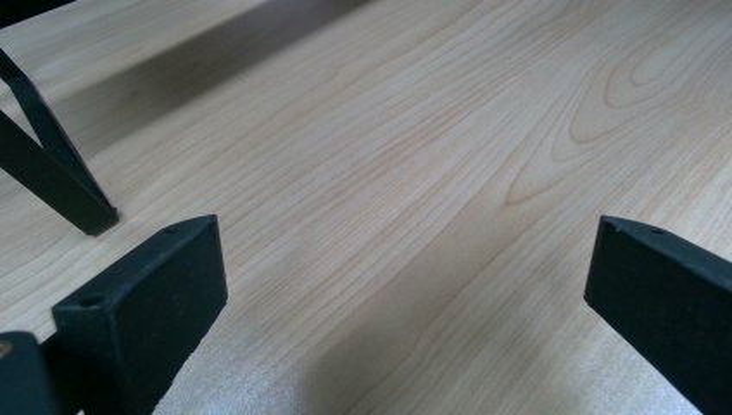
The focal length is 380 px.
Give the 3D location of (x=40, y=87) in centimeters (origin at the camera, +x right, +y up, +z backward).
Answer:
(-21.9, 8.1, -25.1)

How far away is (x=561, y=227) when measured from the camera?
0.141 meters

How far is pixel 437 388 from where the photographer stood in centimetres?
11.1

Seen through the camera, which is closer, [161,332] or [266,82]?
[161,332]

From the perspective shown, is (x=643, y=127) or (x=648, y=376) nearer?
(x=648, y=376)

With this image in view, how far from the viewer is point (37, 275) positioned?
152 millimetres

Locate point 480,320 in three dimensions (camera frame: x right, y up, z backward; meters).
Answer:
(0.037, -0.037, -0.122)

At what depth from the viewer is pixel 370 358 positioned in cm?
11.8

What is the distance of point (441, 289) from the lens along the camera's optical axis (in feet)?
0.428

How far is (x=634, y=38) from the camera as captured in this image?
0.697 ft

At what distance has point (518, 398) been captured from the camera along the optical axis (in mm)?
107

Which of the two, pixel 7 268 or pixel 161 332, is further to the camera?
pixel 7 268

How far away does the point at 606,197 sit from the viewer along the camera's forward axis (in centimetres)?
14.7

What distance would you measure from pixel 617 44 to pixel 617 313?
0.193 meters

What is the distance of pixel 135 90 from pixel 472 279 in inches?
9.12

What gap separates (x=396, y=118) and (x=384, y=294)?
0.097 m

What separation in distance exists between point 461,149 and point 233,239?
0.107m

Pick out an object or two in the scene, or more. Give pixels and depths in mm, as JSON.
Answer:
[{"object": "rack", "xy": [54, 173], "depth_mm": 141}]
